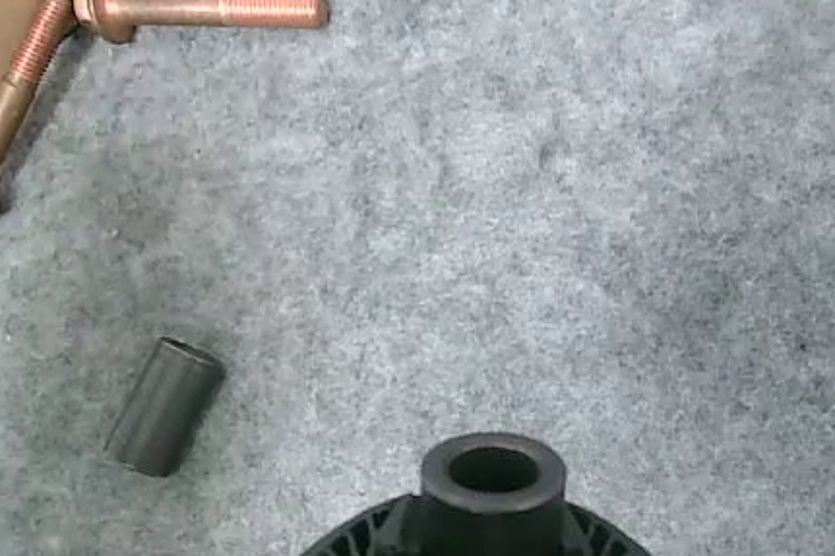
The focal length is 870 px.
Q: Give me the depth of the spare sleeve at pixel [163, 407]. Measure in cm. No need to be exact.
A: 23 cm.
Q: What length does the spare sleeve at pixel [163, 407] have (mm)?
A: 36 mm.
